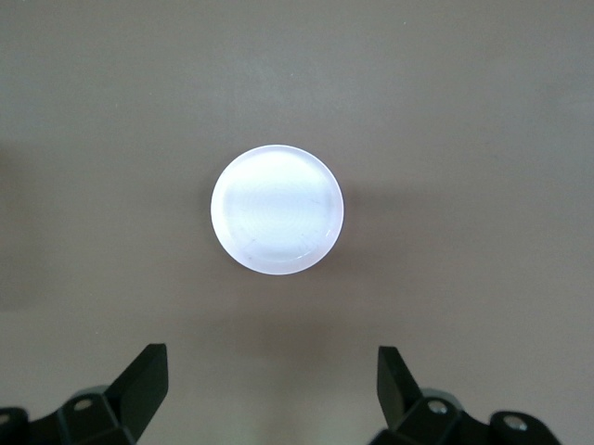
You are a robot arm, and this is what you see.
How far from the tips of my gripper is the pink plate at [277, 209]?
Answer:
36.1 cm.
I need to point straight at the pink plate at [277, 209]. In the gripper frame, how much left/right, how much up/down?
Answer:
Left 1.8 cm; up 4.0 cm.
